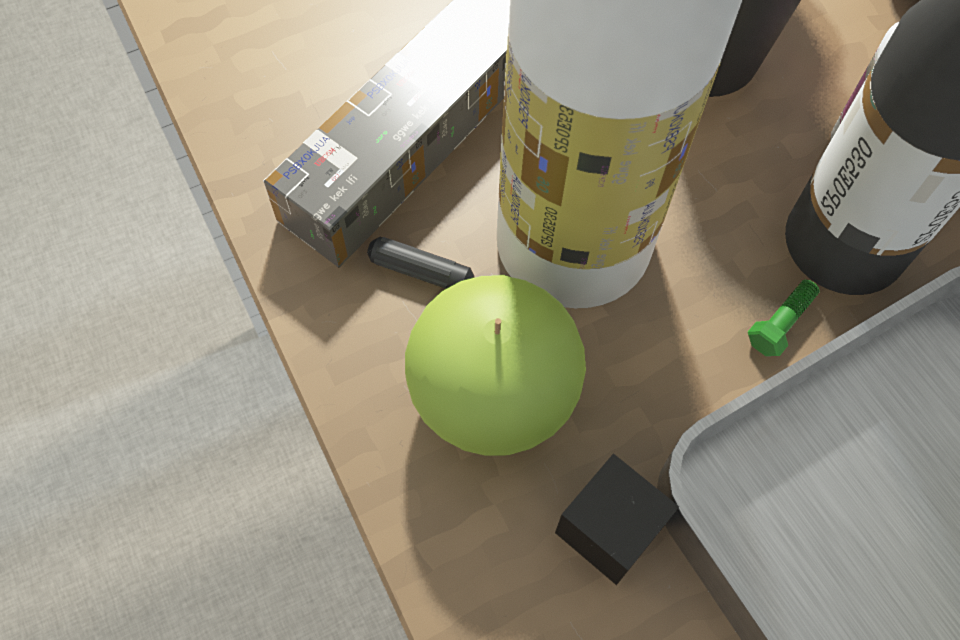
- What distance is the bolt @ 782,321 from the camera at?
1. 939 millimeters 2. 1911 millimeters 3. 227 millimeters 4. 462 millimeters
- 4
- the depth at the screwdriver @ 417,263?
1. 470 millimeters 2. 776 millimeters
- 1
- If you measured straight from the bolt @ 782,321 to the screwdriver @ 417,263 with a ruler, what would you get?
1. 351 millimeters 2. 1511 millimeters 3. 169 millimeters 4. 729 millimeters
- 3
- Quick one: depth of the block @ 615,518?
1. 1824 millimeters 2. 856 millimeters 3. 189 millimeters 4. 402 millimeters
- 4
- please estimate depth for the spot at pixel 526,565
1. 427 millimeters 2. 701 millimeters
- 1
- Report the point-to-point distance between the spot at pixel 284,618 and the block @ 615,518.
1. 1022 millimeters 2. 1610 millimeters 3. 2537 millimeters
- 1
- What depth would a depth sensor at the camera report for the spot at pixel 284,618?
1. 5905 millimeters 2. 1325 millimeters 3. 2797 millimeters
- 2
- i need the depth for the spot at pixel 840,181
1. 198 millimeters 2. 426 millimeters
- 2
